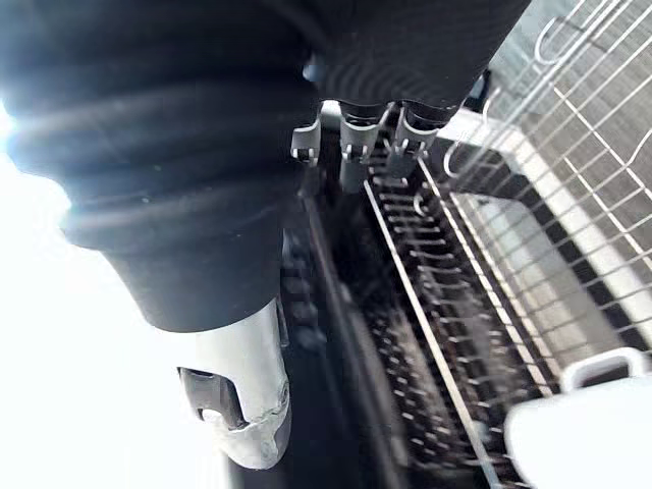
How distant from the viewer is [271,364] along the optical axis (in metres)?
0.086

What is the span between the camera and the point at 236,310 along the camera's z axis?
0.067 m

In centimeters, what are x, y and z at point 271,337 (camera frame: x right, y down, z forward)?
(-1.2, 2.2, 8.3)

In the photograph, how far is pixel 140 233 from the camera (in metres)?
0.052

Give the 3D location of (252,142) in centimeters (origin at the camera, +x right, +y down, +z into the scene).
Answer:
(-1.0, -1.8, 4.8)

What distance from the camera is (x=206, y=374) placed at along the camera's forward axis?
0.079 meters

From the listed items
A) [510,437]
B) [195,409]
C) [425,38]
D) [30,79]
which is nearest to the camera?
[30,79]

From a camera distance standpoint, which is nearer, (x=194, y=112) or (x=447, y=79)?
(x=194, y=112)

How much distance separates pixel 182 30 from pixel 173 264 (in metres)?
0.036

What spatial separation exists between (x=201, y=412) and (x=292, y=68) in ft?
0.279

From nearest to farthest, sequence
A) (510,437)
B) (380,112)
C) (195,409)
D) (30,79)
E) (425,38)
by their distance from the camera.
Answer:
1. (30,79)
2. (425,38)
3. (195,409)
4. (380,112)
5. (510,437)

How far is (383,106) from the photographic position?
0.406ft

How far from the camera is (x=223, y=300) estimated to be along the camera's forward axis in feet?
0.209

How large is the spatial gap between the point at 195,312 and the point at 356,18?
0.208 feet

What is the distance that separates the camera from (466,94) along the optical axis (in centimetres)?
8.6

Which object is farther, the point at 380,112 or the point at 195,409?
the point at 380,112

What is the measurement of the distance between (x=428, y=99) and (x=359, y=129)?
2.66 inches

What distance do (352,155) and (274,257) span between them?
0.373 feet

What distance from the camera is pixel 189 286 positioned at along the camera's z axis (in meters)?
0.060

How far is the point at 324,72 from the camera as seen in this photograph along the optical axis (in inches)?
2.56

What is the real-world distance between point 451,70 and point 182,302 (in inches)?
3.14

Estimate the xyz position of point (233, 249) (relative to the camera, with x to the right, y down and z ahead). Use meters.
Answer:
(-0.016, -0.002, 0.057)

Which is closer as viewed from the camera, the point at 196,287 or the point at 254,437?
the point at 196,287
